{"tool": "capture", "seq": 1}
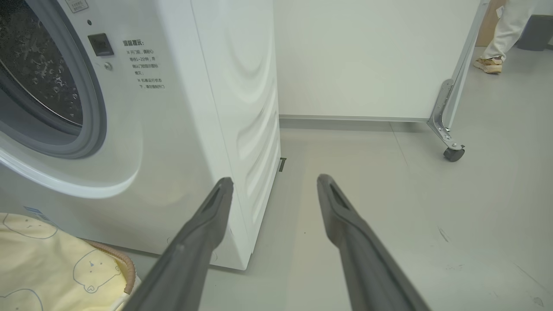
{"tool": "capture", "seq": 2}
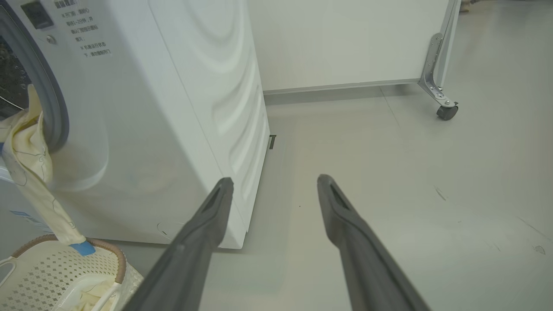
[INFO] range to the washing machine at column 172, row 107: 23.9 cm
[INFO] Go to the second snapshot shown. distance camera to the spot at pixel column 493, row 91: 79.5 cm
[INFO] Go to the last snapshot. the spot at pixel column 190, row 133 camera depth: 27.2 cm
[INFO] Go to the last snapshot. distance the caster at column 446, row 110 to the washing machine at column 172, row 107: 82.2 cm
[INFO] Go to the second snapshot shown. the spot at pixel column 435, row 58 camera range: 75.4 cm
